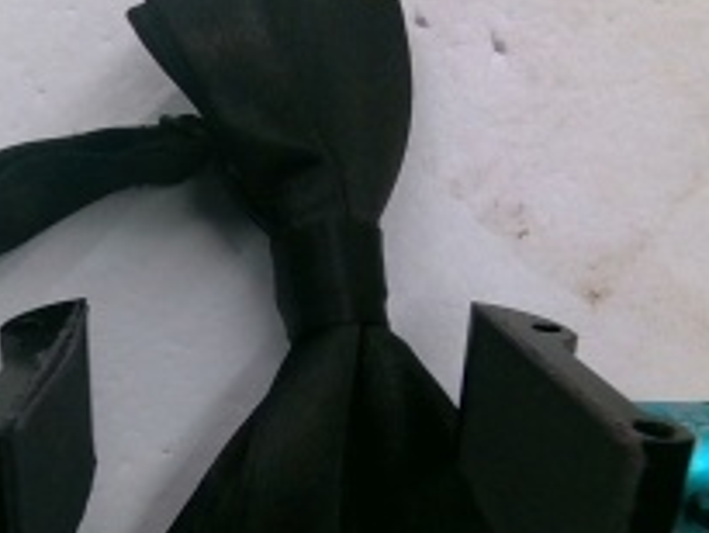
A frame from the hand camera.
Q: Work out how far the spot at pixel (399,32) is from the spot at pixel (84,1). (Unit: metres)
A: 0.057 m
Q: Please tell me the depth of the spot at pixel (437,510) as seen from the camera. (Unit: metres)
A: 0.109 m
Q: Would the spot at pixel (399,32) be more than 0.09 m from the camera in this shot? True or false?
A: True
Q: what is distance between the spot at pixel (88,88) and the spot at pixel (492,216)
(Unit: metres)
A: 0.074 m
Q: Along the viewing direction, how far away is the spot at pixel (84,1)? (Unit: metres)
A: 0.135 m
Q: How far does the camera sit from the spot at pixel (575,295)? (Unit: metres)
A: 0.133 m
